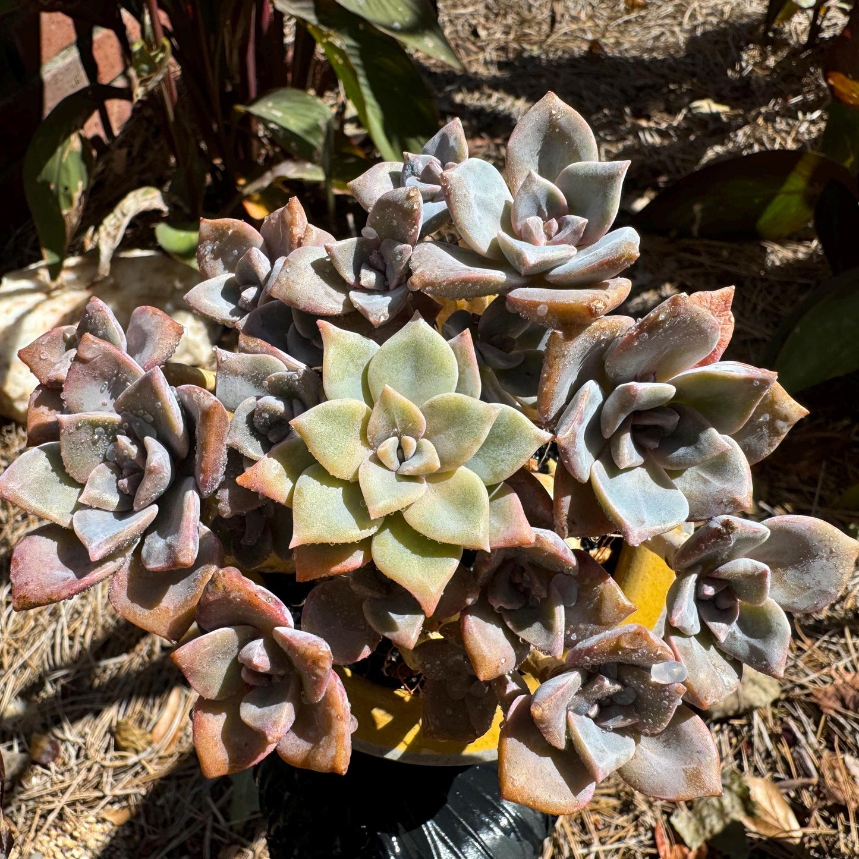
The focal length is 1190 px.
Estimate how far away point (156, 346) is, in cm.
36.2
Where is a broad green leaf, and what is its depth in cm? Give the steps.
Location: (295, 120)
Edge pixels: (264, 96), (323, 144)
Span in the image = √((323 − 264)² + (144 − 96)²) = 76 px
Physical span ≈ 4.5 cm
Depth = focal length × physical span ÷ span in the image = 1190 × 4.5 ÷ 76 = 70.5 cm
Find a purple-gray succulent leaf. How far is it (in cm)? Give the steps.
Location: (540, 766)
Edge pixels: (504, 721), (575, 812)
Span in the image = √((575 − 504)² + (812 − 721)²) = 115 px
Physical span ≈ 3.2 cm
Depth = focal length × physical span ÷ span in the image = 1190 × 3.2 ÷ 115 = 33.1 cm
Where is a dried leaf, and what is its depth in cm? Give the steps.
Location: (747, 695)
Edge pixels: (708, 716), (776, 679)
Span in the image = √((776 − 708)² + (716 − 679)²) = 77 px
Physical span ≈ 4.0 cm
Depth = focal length × physical span ÷ span in the image = 1190 × 4.0 ÷ 77 = 61.8 cm
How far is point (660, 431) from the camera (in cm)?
33.5
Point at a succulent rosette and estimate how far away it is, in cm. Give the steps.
Location: (399, 461)
Edge pixels: (311, 577), (473, 351)
Span in the image = √((473 − 311)² + (577 − 351)²) = 278 px
Physical span ≈ 7.6 cm
Depth = focal length × physical span ÷ span in the image = 1190 × 7.6 ÷ 278 = 32.5 cm
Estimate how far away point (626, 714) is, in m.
0.343
